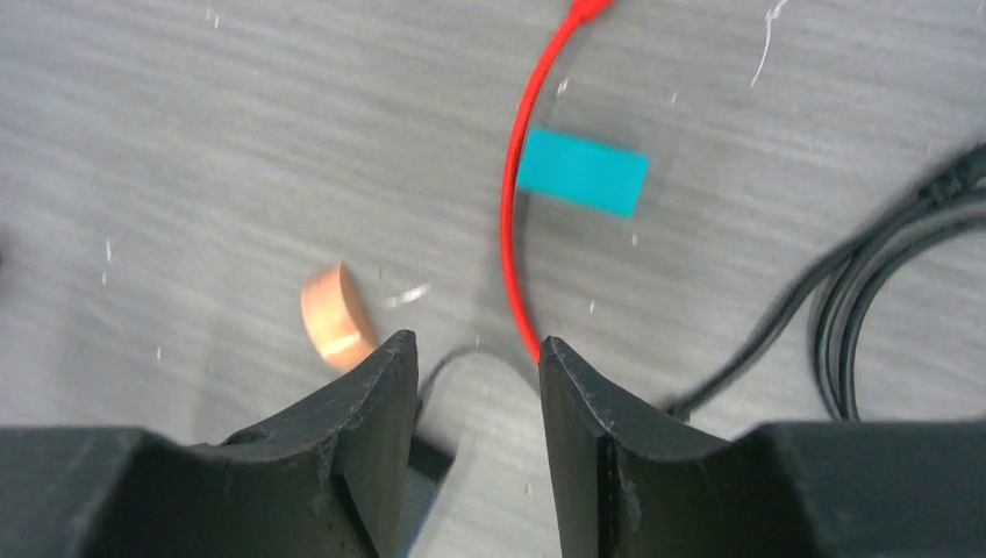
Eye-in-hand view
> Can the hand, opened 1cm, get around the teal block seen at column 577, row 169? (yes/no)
No.
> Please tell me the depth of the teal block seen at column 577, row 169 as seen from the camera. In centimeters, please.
20.2cm.
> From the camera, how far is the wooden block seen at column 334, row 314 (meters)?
It's roughly 0.243m from the lens.
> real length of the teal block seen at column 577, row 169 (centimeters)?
I'd put the teal block seen at column 577, row 169 at 4.9cm.
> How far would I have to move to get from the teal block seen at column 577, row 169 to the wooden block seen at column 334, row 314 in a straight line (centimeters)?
roughly 13.2cm
